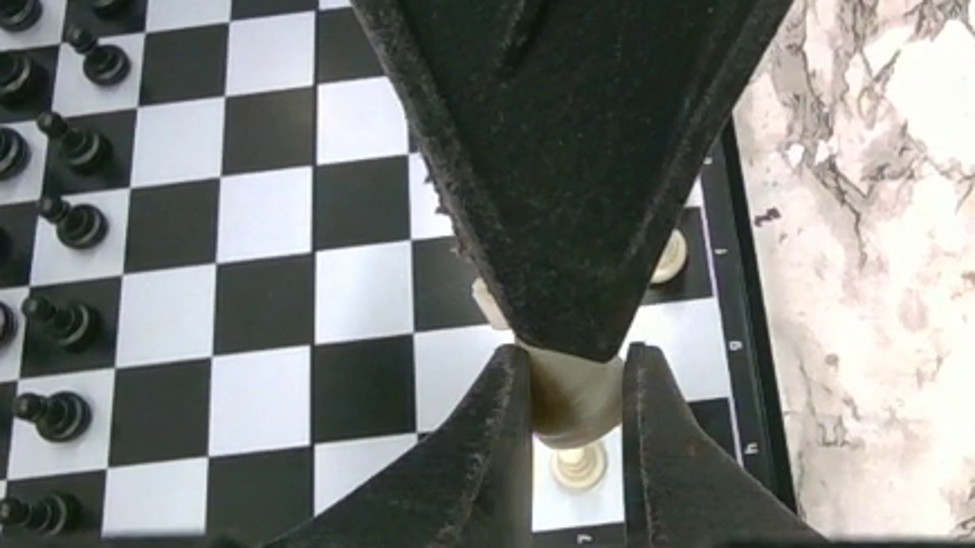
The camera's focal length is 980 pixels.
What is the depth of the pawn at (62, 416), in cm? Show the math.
Physical size ≈ 2.1 cm
Endpoints: (14, 416), (90, 416)
Size in the image = 90 - 14 = 76 px
Distance = focal length · physical size / size in the image = 980 · 2.1 / 76 = 27.1 cm
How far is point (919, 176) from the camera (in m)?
0.332
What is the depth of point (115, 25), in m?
0.353
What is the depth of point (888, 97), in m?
0.344
